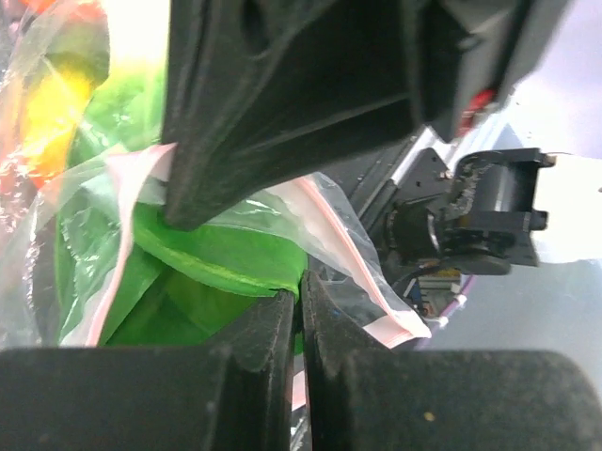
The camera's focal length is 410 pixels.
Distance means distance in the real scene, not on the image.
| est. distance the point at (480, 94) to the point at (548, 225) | 0.212 metres |
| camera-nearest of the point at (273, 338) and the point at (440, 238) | the point at (273, 338) |
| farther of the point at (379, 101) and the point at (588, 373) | the point at (588, 373) |
